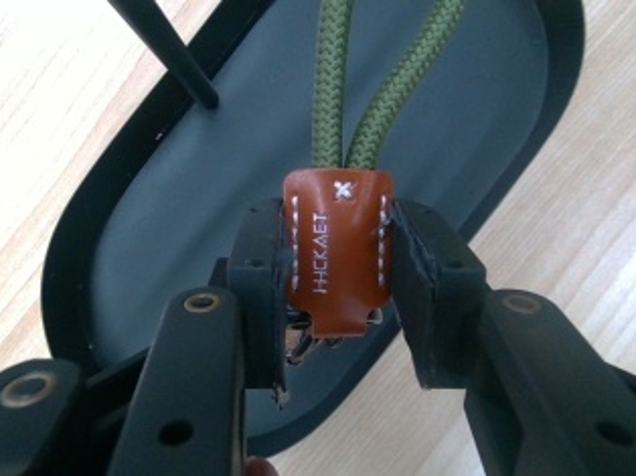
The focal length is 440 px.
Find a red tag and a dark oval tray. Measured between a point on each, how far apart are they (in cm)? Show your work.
Red tag: at (337, 199), depth ≈ 9.2 cm
Dark oval tray: at (191, 163), depth ≈ 22.7 cm
Difference across the image ≈ 7.4 cm
Depth difference = 22.7 − 9.2 = 13.5 cm
Distance = √(difference across the image² + depth difference²) = √(7.4² + 13.5²) = 15.4 cm
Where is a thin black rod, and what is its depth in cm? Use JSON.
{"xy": [159, 43], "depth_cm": 16.5}
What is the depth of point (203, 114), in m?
0.23
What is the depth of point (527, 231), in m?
0.21
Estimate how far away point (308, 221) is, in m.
0.09
